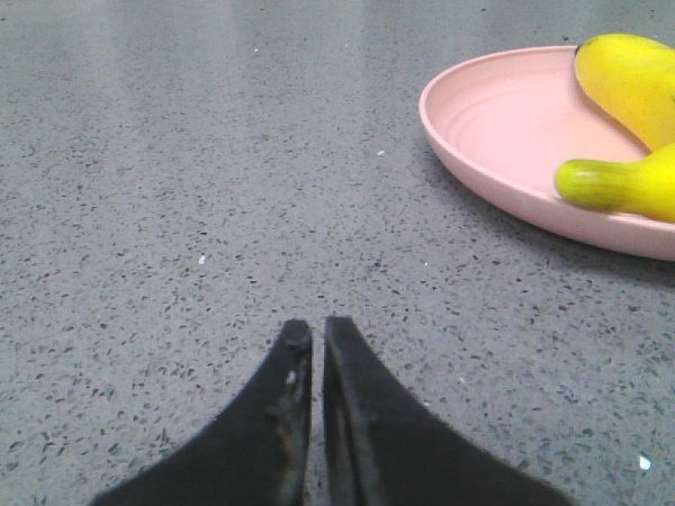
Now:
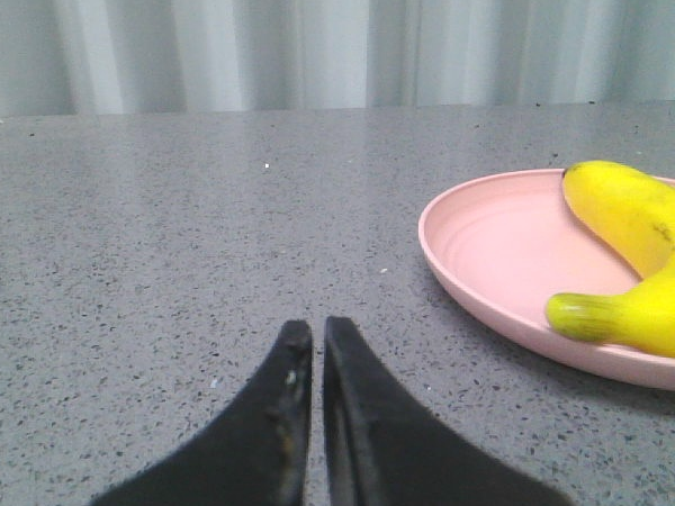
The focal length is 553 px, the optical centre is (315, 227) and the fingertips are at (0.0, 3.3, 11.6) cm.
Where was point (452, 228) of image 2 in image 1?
[456, 107]
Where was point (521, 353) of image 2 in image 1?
[523, 230]
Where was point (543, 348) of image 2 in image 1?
[549, 221]
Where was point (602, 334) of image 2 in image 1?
[615, 201]
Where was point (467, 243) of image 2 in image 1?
[472, 121]
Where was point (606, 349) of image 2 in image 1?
[617, 217]
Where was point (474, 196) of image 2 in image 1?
[480, 74]
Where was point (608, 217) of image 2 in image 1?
[621, 92]
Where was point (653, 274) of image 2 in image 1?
[665, 146]
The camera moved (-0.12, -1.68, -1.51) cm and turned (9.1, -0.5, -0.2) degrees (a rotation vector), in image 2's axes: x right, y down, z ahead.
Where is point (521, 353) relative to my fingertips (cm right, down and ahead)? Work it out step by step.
Same point in image 1: (523, 230)
Lens distortion: small
With the camera's turn undone = (523, 230) rotated by (-9.1, 0.5, 0.2) degrees = (531, 320)
Disparity in y = 320 − 353 = -33 px
Pixels from centre = 320 − 227 = 93 px
Depth = (focal length × move down − pixels from centre × move ahead) ÷ disparity = (553 × (-1.68) − 93 × (-1.51)) ÷ (-33) = (-929.04 − (-140.43)) ÷ (-33) = -788.61 ÷ (-33) = 23.9 cm
Right of the camera = (x − centre x) × depth ÷ focal length = (521 − 315) × 23.9 ÷ 553 = 8.9 cm
Down from the camera = (y − centre y) × depth ÷ focal length = (353 − 227) × 23.9 ÷ 553 = 5.4 cm
Offset = (right, down, depth) − fingertips = (8.9, 5.4, 23.9) − (0.0, 3.3, 11.6) = (8.9, 2.1, 12.3) cm
Would closing now pinch that exact spot? no
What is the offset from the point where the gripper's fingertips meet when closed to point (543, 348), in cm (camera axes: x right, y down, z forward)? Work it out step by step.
Same point in image 1: (549, 221)
Lens distortion: small
With the camera's turn undone = (549, 221) rotated by (-9.1, 0.5, 0.2) degrees = (557, 310)
Disparity in y = 310 − 348 = -38 px
Pixels from centre = 310 − 227 = 83 px
Depth = (focal length × move down − pixels from centre × move ahead) ÷ disparity = (553 × (-1.68) − 83 × (-1.51)) ÷ (-38) = (-929.04 − (-125.33)) ÷ (-38) = -803.71 ÷ (-38) = 21.2 cm
Right of the camera = (x − centre x) × depth ÷ focal length = (543 − 315) × 21.2 ÷ 553 = 8.7 cm
Down from the camera = (y − centre y) × depth ÷ focal length = (348 − 227) × 21.2 ÷ 553 = 4.6 cm
Offset = (right, down, depth) − fingertips = (8.7, 4.6, 21.2) − (0.0, 3.3, 11.6) = (8.7, 1.3, 9.6) cm
Would closing now pinch that exact spot? no
